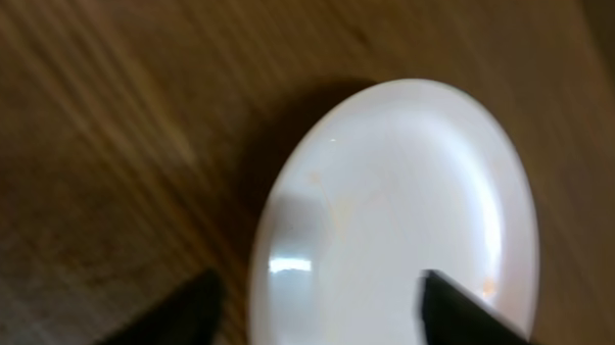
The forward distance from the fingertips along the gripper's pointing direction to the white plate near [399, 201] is 10 cm.
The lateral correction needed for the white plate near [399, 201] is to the right.
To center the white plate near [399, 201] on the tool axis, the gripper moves 5 cm right and 3 cm down.
